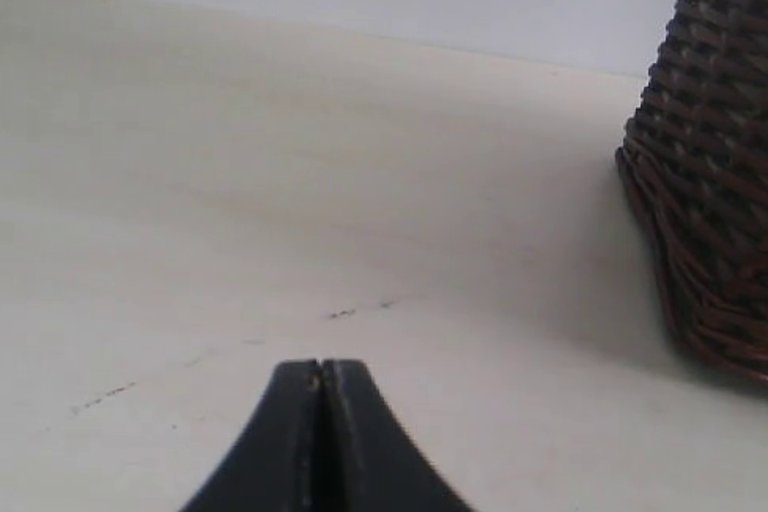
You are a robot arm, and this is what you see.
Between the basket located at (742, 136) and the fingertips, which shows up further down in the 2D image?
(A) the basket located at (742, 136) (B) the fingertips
B

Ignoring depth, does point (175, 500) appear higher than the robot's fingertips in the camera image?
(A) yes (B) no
B

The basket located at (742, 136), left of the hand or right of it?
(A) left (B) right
B

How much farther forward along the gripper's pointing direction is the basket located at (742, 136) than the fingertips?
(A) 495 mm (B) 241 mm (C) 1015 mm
B

